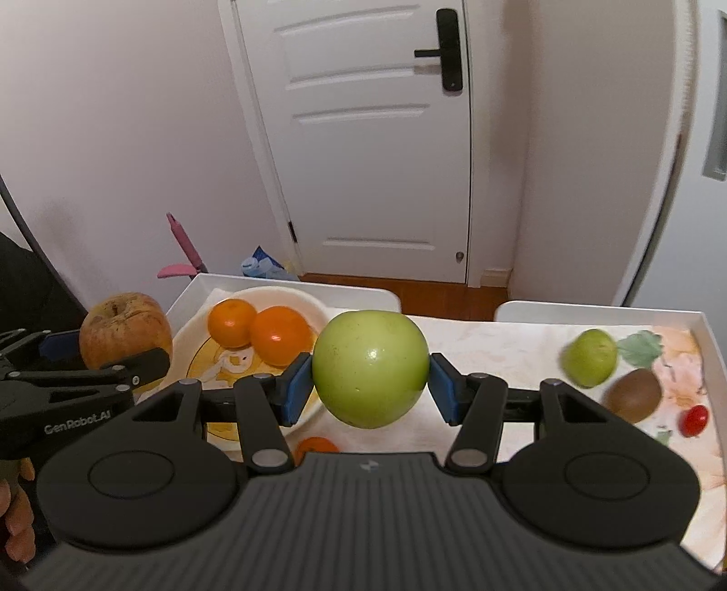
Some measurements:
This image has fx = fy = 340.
Query: Is pixel (x=384, y=128) located more distant from the camera compared to pixel (x=605, y=173)? Answer yes or no.
Result: yes
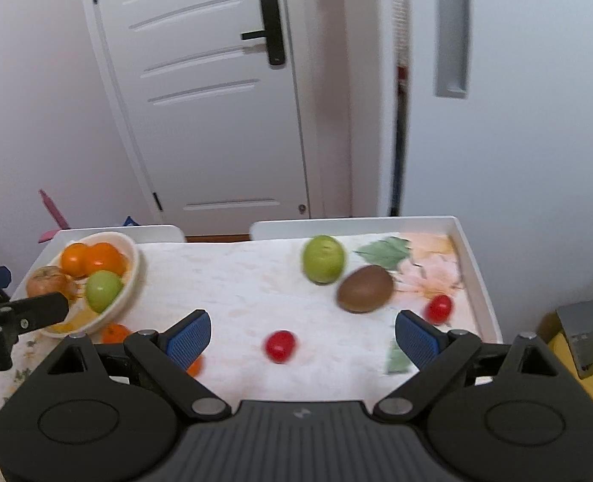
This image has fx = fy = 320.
Query: Is pixel (x=452, y=36) located more distant from the camera compared to pixel (x=258, y=189)? Answer yes or no.
Result: no
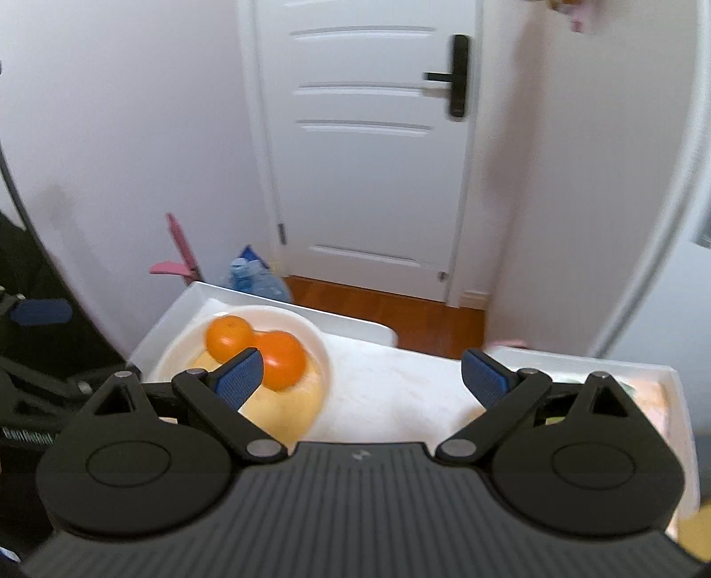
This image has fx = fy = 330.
Query: Is pixel (x=493, y=117) located more distant from the camera compared to pixel (x=566, y=133)? Answer yes or no.
Result: yes
